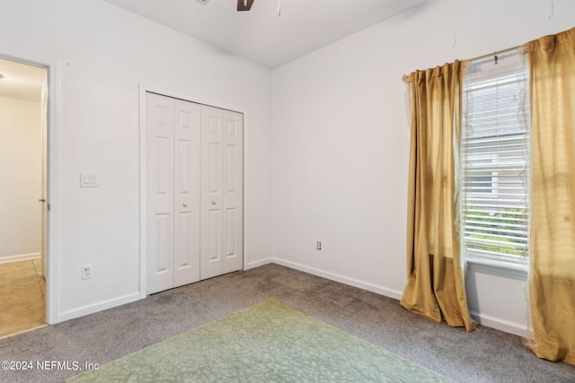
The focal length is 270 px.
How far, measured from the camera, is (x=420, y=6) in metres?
2.52

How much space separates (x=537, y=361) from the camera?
176cm

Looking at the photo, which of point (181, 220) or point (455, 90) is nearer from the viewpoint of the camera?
point (455, 90)

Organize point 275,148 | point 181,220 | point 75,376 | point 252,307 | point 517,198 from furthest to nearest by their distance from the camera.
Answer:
point 275,148, point 181,220, point 252,307, point 517,198, point 75,376

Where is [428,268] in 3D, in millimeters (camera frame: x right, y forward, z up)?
(1213, 2338, -666)

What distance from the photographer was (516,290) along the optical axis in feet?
6.75

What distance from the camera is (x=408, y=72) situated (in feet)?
8.61

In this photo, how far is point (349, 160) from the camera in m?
3.11

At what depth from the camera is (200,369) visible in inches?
64.7

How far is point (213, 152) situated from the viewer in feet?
11.0

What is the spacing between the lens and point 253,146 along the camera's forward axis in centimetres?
381

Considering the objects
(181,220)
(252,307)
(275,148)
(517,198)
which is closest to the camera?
(517,198)

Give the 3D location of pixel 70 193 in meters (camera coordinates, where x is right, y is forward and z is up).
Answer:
(-1.85, 2.32, -0.02)

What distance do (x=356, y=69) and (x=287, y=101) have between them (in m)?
1.08

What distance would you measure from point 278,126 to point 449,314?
9.78 ft

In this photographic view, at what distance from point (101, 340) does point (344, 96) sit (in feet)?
10.5

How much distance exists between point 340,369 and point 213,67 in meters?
3.32

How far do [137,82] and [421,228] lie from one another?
303 cm

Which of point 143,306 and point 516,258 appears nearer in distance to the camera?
point 516,258

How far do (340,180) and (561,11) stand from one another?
2139 mm

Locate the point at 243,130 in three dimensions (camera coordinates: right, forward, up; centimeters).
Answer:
(-59, 367, 83)

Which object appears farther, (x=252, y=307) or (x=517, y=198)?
(x=252, y=307)

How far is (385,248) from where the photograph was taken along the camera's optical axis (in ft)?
9.21
